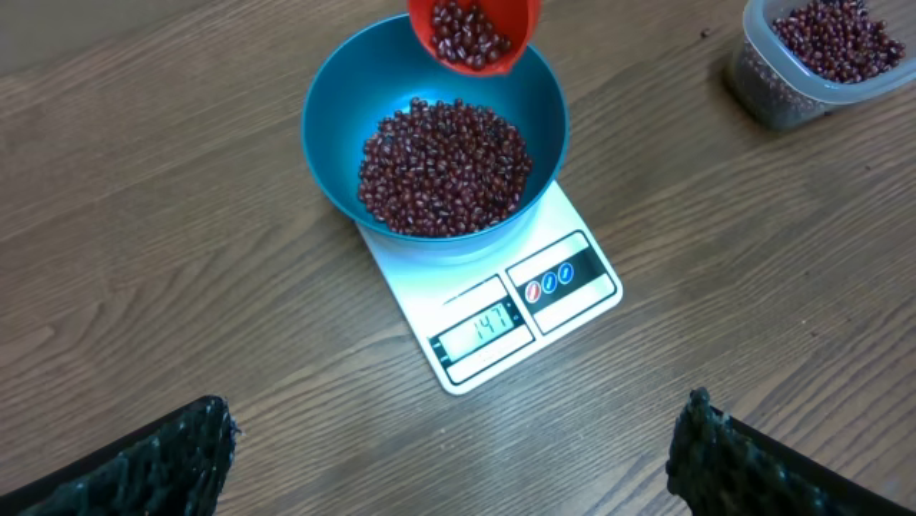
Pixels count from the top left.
> Give me the fingertip distance to the deep blue round bowl at 322,129. Use centimeters. Digits only.
25.9
> I need to line up with the flat white rectangular scale at 487,323. How far sideways, in centimeters? Digits only. Count right as positive.
+1.9
